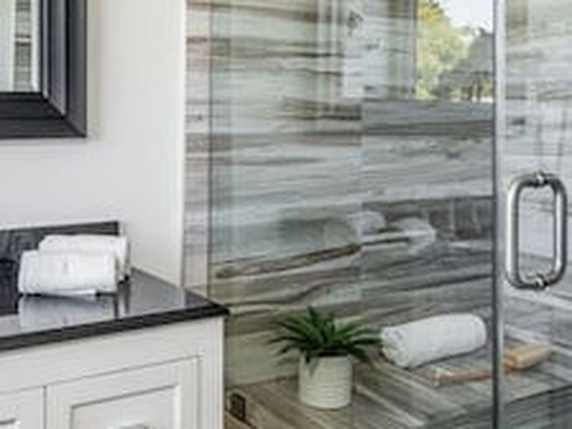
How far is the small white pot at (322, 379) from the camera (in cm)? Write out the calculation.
Edges: (297, 383), (353, 383)
Actual span ≈ 13.4 cm
Apparent span = 353 - 297 = 56 px
Focal length ≈ 800 px
Depth = focal length * actual span / apparent span = 800 * 13.4 / 56 = 191.4 cm
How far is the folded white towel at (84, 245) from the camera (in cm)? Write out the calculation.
Edges: (43, 236), (130, 268)
Actual span ≈ 18.4 cm
Apparent span = sqrt((130 - 43)^2 + (268 - 236)^2) = 93 px
Depth = focal length * actual span / apparent span = 800 * 18.4 / 93 = 158.3 cm
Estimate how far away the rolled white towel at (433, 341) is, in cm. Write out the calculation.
Edges: (380, 351), (486, 326)
Actual span ≈ 25.4 cm
Apparent span = sqrt((486 - 380)^2 + (351 - 326)^2) = 109 px
Depth = focal length * actual span / apparent span = 800 * 25.4 / 109 = 186.4 cm
